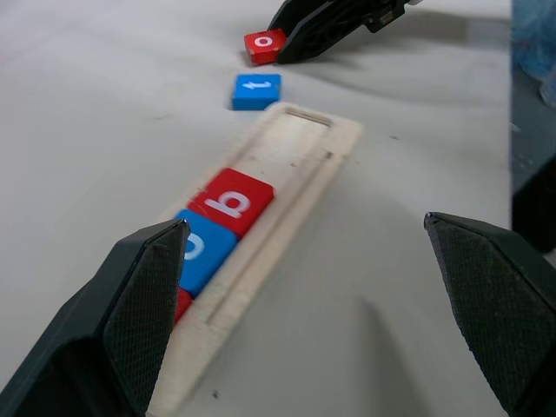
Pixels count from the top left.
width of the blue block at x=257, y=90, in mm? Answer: Roughly 29 millimetres
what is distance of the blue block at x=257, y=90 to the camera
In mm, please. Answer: Roughly 217 millimetres
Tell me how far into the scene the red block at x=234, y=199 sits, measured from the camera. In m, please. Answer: Roughly 0.156 metres
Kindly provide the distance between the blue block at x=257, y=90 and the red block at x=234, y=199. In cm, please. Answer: Roughly 9.3 centimetres
